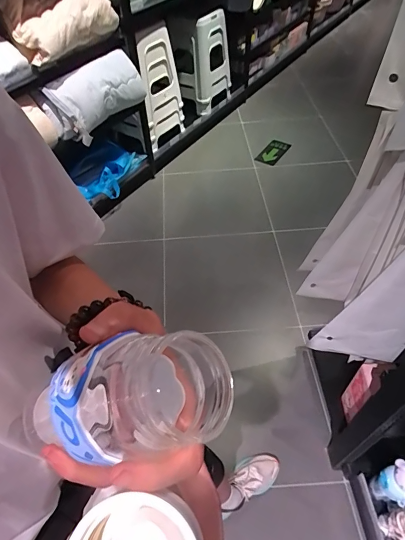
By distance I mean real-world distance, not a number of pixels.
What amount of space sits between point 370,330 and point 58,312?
0.65m

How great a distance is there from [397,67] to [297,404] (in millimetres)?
1108

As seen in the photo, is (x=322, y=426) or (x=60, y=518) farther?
(x=322, y=426)

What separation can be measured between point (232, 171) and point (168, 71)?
0.70 meters

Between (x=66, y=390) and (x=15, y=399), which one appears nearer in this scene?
(x=66, y=390)

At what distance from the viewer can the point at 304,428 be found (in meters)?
1.29

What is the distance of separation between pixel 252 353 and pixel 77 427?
1675 mm

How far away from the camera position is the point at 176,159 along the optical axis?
8.156 feet

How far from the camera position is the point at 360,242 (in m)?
0.82

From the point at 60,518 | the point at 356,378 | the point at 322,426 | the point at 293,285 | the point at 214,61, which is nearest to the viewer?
the point at 60,518

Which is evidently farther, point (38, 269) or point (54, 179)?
point (38, 269)

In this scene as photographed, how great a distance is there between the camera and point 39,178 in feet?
1.01

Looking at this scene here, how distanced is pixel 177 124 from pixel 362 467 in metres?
2.04

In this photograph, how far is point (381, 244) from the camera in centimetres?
76.9

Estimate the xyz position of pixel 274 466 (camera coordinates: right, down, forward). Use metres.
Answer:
(0.235, 0.645, 1.177)

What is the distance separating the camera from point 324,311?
1.66 metres

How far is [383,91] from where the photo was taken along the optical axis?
0.65 meters

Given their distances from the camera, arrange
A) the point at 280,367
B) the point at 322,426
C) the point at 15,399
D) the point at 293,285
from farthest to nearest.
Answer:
the point at 293,285, the point at 280,367, the point at 322,426, the point at 15,399

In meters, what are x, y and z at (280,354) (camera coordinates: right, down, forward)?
(0.362, 0.395, 1.681)

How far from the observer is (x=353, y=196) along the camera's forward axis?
81.1cm

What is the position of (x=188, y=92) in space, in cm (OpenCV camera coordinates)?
(-9.6, -116.2, 236.1)

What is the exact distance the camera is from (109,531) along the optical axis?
17.2cm

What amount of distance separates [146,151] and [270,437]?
166.3cm
